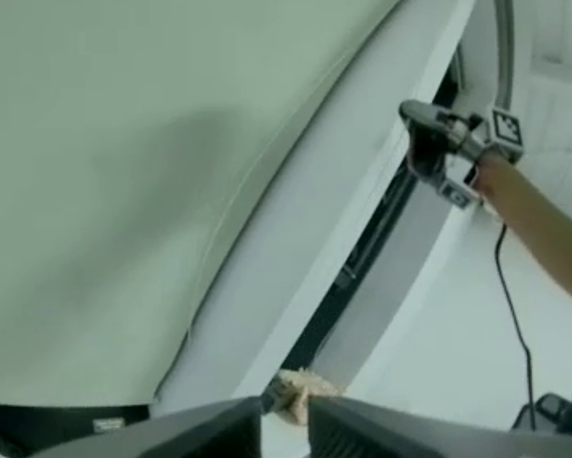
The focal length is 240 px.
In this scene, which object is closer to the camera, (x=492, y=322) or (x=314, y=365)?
(x=314, y=365)

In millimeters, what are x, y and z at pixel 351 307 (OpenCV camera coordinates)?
(314, 367, 1083)

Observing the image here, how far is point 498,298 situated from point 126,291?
275.7 centimetres

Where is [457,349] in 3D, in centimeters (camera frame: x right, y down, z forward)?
(162.3, 104.8, 180.2)

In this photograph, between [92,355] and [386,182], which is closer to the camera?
[92,355]

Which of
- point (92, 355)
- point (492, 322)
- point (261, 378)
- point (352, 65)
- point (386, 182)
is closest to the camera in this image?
point (92, 355)

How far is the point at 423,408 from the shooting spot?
66.20 inches

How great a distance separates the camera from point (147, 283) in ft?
1.078

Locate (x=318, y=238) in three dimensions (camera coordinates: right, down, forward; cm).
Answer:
(5.3, 1.5, 38.8)

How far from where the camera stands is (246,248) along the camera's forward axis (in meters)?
0.462

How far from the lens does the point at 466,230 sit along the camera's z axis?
7.327ft

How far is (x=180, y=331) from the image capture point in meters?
0.397

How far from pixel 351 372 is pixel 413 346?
4.968 feet

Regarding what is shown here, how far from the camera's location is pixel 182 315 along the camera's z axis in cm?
39.1

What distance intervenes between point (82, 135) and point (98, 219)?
0.102 metres

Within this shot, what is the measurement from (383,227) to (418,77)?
807 mm

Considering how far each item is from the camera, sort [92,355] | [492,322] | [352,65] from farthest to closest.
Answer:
[492,322]
[352,65]
[92,355]

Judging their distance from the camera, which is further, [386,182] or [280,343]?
[386,182]

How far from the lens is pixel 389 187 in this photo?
122.0 centimetres

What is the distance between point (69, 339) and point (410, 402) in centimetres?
259.3

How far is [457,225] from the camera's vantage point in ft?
4.587

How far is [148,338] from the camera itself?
349mm

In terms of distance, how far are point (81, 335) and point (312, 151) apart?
0.510 metres
